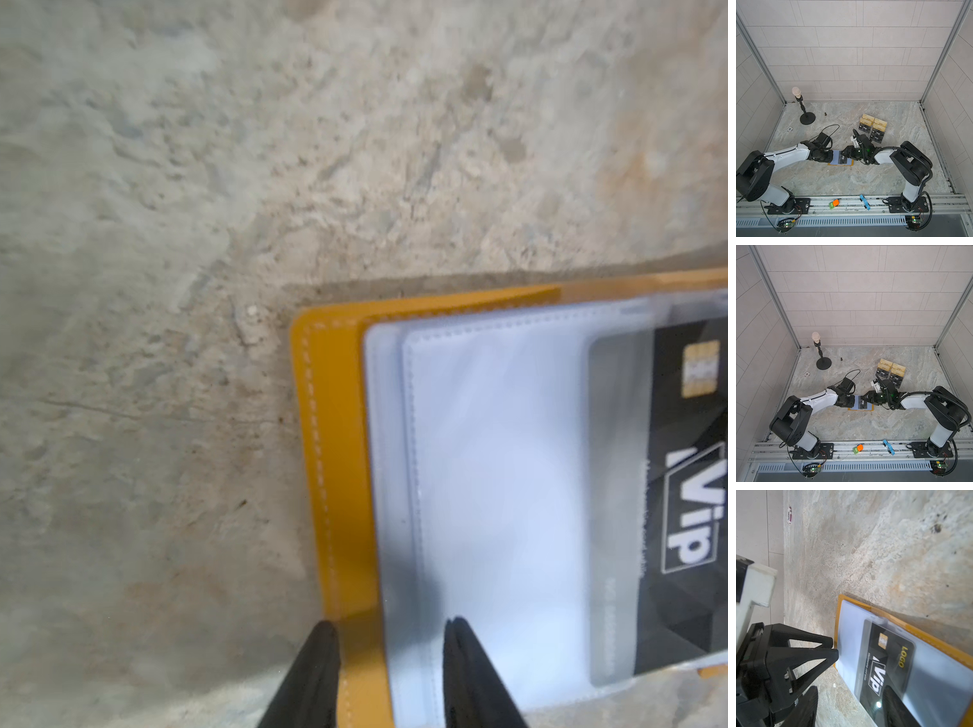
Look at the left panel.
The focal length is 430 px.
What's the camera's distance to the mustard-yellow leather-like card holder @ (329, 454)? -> 87mm.
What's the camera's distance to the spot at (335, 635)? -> 87mm.
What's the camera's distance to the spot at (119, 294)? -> 79mm.
